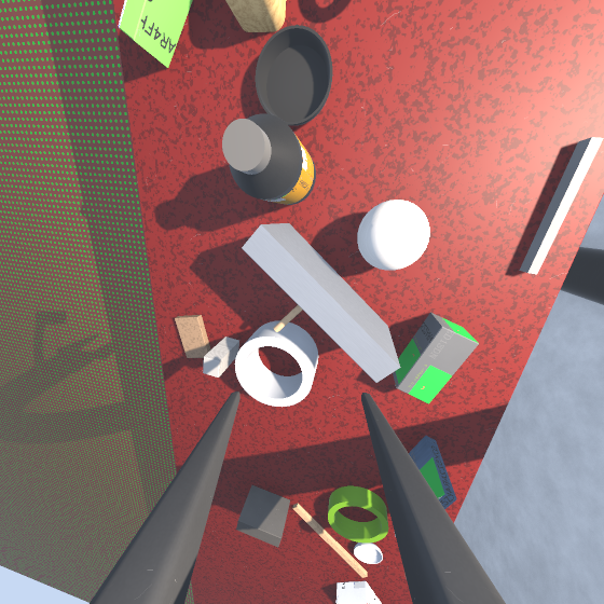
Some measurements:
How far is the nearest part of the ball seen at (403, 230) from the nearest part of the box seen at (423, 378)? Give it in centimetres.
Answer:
7.2
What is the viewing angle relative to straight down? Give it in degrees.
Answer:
22
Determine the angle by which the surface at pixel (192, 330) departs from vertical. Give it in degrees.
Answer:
90
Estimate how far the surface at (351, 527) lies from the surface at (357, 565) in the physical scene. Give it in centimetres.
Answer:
11.7
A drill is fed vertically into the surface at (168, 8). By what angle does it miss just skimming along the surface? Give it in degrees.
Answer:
0
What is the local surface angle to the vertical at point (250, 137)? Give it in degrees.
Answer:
90
